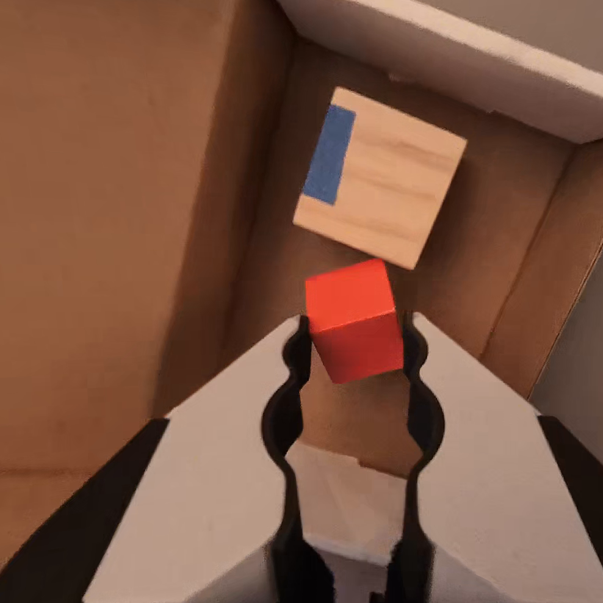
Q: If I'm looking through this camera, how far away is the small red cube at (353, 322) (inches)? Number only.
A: 5.3
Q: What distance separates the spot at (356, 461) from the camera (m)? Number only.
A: 0.204
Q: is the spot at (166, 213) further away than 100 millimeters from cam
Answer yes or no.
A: Yes
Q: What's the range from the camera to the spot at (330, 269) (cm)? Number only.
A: 19.1
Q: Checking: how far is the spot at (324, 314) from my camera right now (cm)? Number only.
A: 14.1
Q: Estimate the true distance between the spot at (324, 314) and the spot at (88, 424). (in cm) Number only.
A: 7.8
